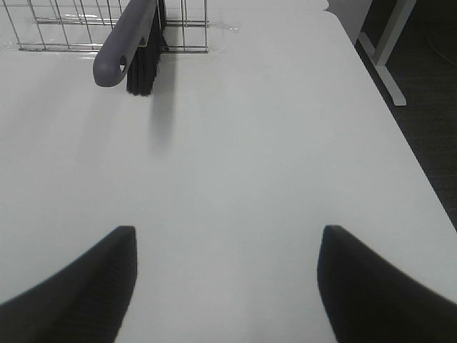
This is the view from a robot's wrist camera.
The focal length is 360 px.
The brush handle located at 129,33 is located 289 millimeters from the end effector's fingertips.
